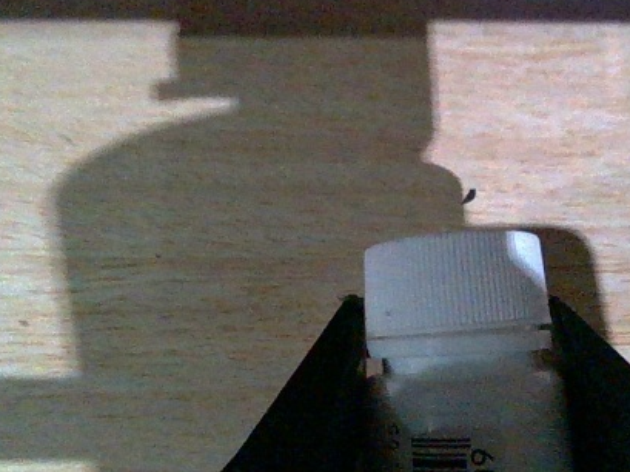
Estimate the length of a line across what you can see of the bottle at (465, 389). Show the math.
Physical size ≈ 2.6 cm
Edges: (367, 389), (562, 389)
Apparent size = 562 − 367 = 195 px
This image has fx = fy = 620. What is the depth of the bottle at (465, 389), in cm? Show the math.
Depth = focal length × physical size / apparent size = 620 × 2.6 / 195 = 8.3 cm
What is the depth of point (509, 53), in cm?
14.7
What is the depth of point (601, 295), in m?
0.13
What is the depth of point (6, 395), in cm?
12.4
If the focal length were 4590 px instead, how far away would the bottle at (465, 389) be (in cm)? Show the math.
Depth = focal length × physical size / apparent size = 4590 × 2.6 / 195 = 61.2 cm
